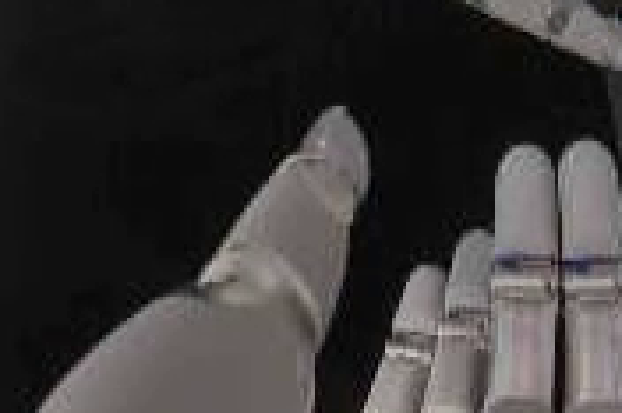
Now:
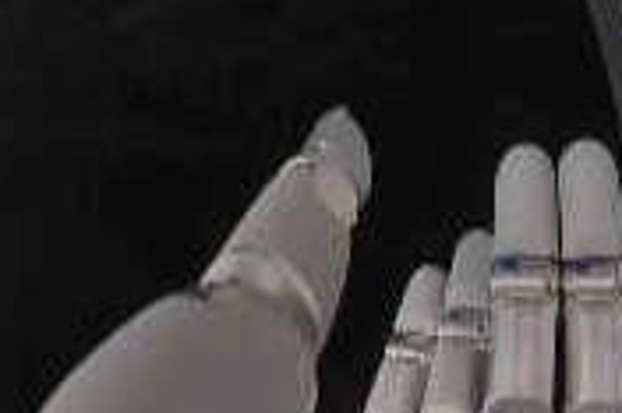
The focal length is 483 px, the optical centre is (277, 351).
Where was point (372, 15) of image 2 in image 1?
[375, 6]
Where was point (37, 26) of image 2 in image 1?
[40, 11]
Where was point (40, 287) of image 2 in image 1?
[43, 271]
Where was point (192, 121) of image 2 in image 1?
[195, 108]
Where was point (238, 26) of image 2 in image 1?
[241, 14]
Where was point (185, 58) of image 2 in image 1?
[188, 45]
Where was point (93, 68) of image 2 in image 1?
[97, 54]
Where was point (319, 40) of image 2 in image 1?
[322, 29]
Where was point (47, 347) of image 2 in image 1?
[49, 330]
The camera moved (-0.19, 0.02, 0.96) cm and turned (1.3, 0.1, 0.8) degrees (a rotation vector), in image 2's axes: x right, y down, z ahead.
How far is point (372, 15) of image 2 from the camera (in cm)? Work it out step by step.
In image 1: (375, 6)
Lens distortion: too large to triangulate
Depth ≈ 77.5 cm
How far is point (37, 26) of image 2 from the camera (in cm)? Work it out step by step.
In image 1: (40, 11)
Lens distortion: too large to triangulate
Depth ≈ 101.6 cm
